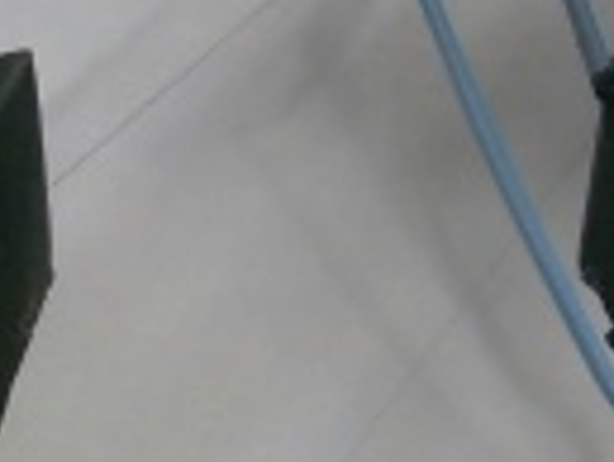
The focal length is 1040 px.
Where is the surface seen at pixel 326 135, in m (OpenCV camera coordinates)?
(0.004, -0.024, 0.265)

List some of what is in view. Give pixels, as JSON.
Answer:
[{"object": "hanger", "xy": [525, 235]}]

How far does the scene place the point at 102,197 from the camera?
24.1 centimetres

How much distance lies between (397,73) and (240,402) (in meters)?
0.107

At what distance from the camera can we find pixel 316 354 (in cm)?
23.1

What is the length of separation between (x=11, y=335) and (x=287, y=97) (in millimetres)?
178

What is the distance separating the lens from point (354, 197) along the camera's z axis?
0.257m

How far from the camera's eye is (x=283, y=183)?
0.254 metres

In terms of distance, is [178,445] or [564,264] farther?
[564,264]

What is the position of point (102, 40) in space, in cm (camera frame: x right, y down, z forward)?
(-5.4, -5.0, 26.6)

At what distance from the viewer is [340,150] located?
0.865ft

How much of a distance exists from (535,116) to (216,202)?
94 millimetres

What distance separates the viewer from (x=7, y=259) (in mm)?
99

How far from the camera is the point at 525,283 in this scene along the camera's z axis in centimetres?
25.3

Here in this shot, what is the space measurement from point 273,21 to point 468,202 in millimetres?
73

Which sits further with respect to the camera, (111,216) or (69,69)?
(69,69)

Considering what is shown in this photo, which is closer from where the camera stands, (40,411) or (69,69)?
(40,411)

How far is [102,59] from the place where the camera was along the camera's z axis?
263 mm
